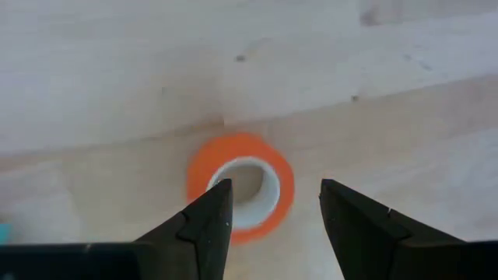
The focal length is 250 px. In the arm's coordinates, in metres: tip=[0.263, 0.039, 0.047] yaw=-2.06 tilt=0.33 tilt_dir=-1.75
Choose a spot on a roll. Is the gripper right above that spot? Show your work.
Roll: pixel (242, 187)
Spot straight below the gripper: (253, 165)
Gap right in the picture ≈ 0.001 m
Gap up in the picture ≈ -0.023 m
Picture right, in the arm's axes = (cos(yaw), sin(yaw)) = (cos(-2.06), sin(-2.06)) = (-0.470, -0.883)
Picture up, in the arm's axes = (-sin(yaw), cos(yaw)) = (0.883, -0.470)
Move = gap right × picture right + gap up × picture up = 0.001 × (-0.470, -0.883) + (-0.023) × (0.883, -0.470) = (-0.021, 0.010) m
Goal = tip + move = (0.263, 0.039) + (-0.021, 0.010) = (0.242, 0.049) m
Length of the move = √((-0.021)² + 0.010²) = 0.023 m
Lined up (within 0.02 m)? 0.023 ≥ 0.02, so no
